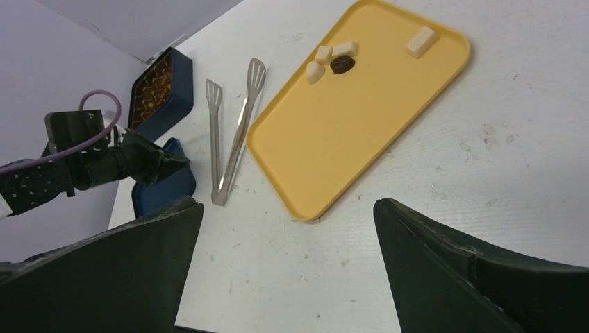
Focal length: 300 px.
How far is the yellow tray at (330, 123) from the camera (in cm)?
41.1
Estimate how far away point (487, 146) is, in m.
0.305
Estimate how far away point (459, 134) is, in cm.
32.5
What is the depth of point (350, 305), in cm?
33.9
